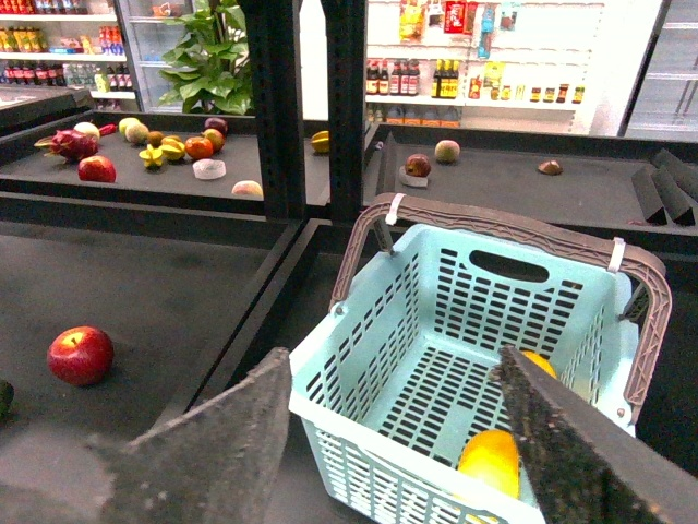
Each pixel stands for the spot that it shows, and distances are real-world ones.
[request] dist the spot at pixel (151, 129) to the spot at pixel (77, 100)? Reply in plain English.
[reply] Somewhere around 0.32 metres.
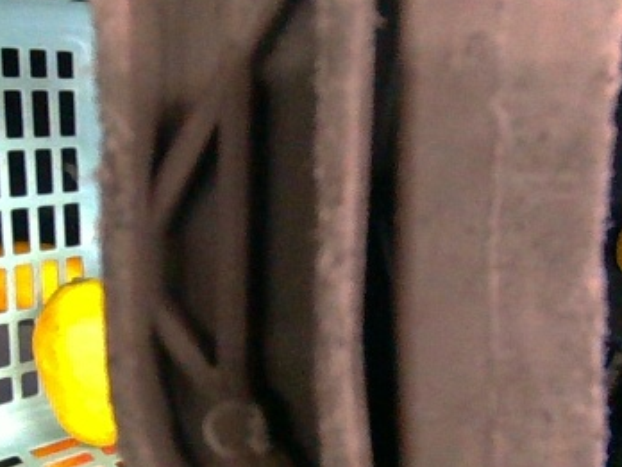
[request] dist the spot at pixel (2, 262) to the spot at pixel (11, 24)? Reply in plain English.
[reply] Somewhere around 0.10 metres.
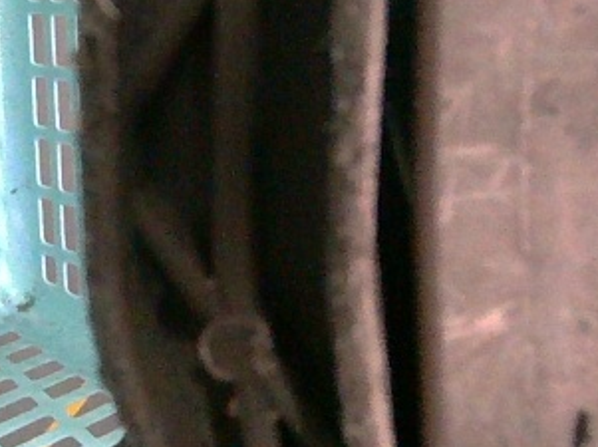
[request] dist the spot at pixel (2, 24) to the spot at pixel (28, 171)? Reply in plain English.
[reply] Somewhere around 0.06 metres.
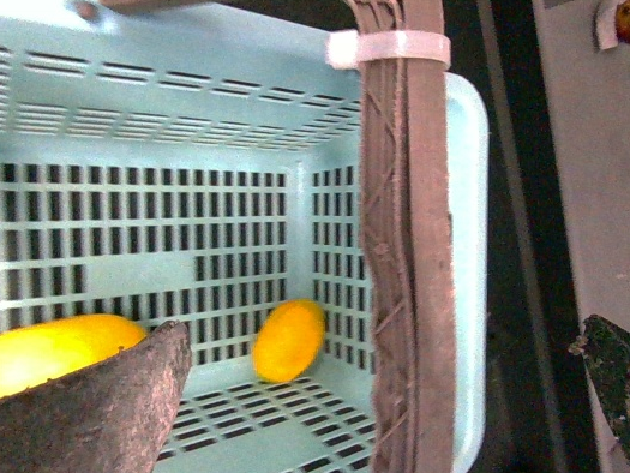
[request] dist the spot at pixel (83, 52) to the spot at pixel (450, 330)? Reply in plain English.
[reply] Somewhere around 0.19 metres.
